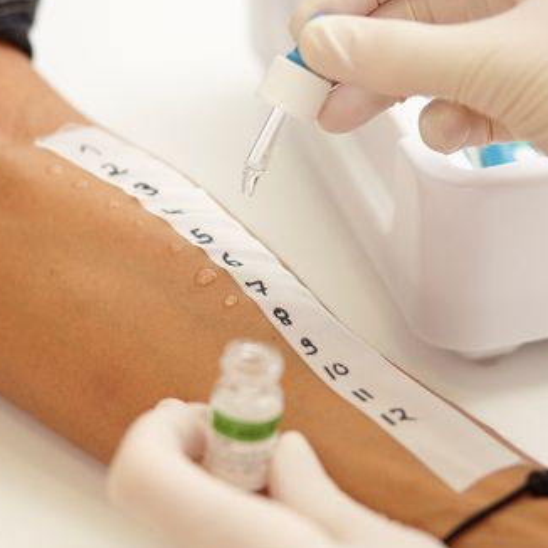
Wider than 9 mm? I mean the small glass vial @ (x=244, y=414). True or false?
true
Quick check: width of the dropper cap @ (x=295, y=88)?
roughly 18 mm
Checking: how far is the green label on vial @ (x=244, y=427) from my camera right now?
roughly 551 mm
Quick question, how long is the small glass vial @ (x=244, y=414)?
roughly 44 mm
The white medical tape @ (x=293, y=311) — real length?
roughly 206 mm
